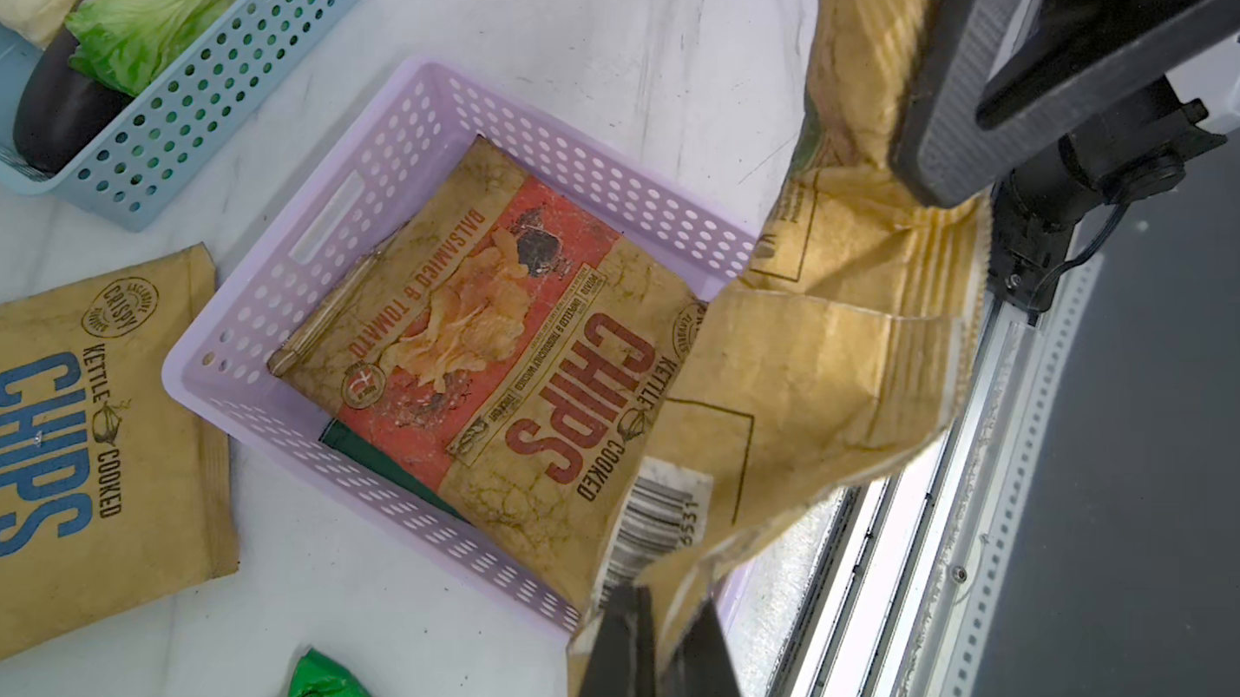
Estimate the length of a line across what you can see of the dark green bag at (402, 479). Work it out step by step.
Actual span ≈ 10.8 cm
Opposite edges: (326, 428), (462, 519)
Span in the image = √((462 − 326)² + (519 − 428)²) = 164 px
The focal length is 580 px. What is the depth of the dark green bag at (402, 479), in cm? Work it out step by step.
Depth = focal length × actual span / span in the image = 580 × 10.8 / 164 = 38.2 cm
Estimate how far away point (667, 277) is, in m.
0.406
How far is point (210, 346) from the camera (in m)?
0.339
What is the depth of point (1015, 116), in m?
0.101
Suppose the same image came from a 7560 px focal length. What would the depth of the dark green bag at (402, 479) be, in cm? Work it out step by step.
Depth = focal length × actual span / span in the image = 7560 × 10.8 / 164 = 497.9 cm
